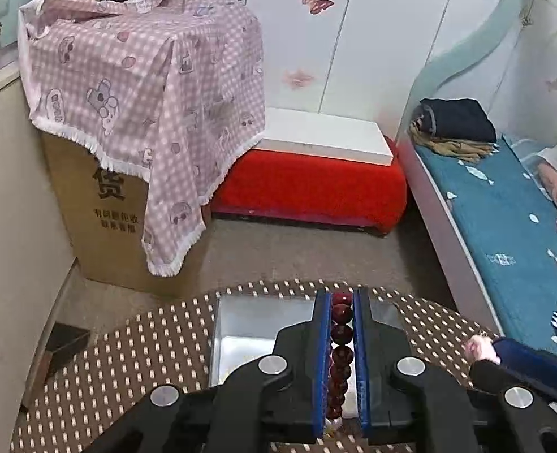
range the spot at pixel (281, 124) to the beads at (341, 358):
134 cm
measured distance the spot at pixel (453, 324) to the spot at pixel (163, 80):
69 cm
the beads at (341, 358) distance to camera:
12 cm
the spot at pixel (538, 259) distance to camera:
86 cm
